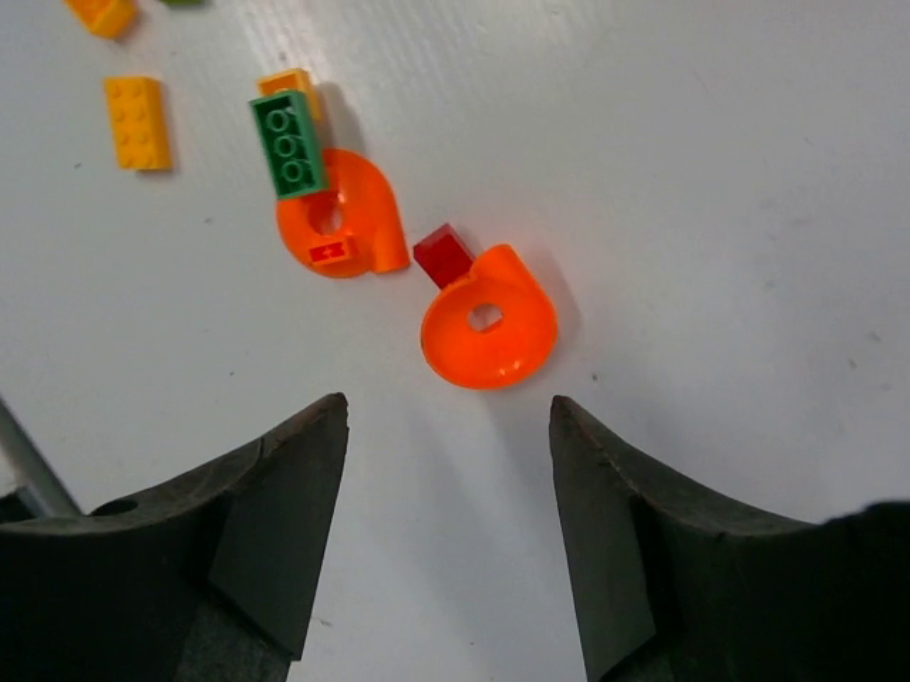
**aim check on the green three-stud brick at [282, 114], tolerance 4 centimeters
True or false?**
False.

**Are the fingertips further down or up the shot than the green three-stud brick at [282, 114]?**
Down.

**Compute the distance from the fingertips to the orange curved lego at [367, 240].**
Around 8.2 centimeters.

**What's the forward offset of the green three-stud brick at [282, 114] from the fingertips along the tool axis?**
Around 8.7 centimeters.

